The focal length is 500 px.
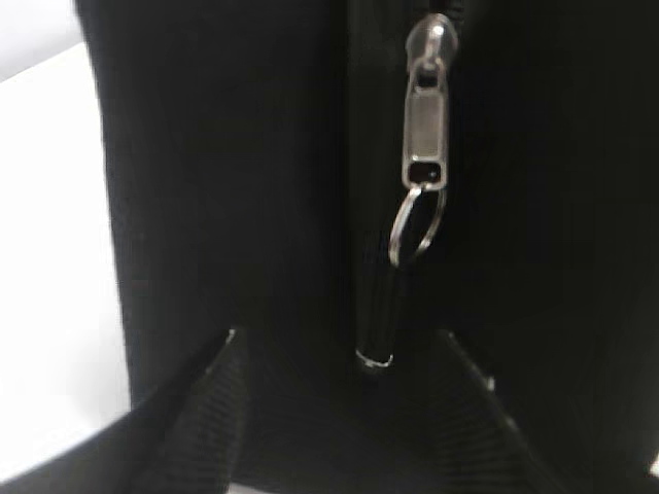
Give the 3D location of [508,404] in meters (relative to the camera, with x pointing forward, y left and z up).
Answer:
(0.084, -0.029, -0.028)

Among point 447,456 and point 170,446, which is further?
point 447,456

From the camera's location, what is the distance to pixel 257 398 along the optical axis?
0.15 metres

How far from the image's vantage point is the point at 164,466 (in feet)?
0.23

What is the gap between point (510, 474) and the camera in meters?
0.07

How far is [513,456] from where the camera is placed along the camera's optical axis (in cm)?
7.1

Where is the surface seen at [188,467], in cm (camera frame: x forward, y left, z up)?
(7.8, 2.2, -3.6)

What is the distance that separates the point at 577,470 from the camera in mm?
66

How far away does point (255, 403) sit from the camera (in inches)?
6.04

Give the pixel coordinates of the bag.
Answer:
(217, 175)

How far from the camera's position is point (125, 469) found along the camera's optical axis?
0.215 ft

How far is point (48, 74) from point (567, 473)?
39.8 cm

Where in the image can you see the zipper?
(373,310)

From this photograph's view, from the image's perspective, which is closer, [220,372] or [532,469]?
[532,469]

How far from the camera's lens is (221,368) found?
0.10 meters

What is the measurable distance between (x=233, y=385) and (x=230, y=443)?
0.038 feet

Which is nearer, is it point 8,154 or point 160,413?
point 160,413

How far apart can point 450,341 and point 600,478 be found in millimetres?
45
